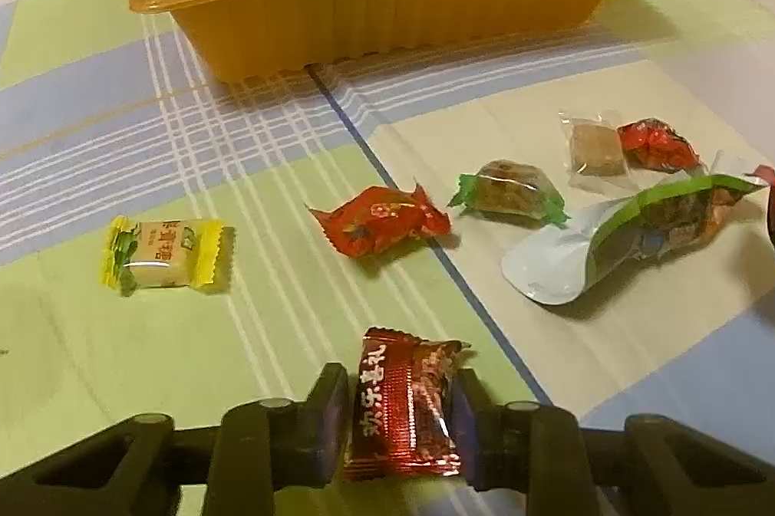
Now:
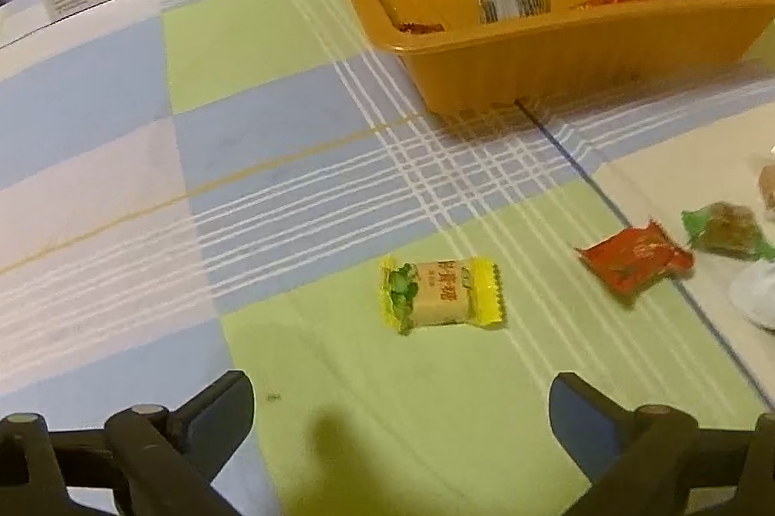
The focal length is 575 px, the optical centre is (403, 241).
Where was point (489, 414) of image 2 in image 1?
[189, 383]
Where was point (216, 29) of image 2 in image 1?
[56, 12]
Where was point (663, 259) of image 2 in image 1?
[412, 221]
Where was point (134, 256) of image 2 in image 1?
out of view
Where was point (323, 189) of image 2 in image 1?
[94, 156]
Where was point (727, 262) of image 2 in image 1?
[506, 230]
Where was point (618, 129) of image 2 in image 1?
[411, 92]
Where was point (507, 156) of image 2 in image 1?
[280, 122]
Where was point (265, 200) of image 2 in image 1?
[43, 167]
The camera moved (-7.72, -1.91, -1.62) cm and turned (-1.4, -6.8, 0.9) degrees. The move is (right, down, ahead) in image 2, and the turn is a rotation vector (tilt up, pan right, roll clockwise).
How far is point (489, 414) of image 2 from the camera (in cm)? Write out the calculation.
In image 1: (189, 383)
Lens distortion: too large to triangulate
Estimated depth ~ 19.5 cm
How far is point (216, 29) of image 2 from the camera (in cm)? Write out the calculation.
In image 1: (56, 12)
Lens distortion: too large to triangulate
Estimated depth ~ 37.2 cm
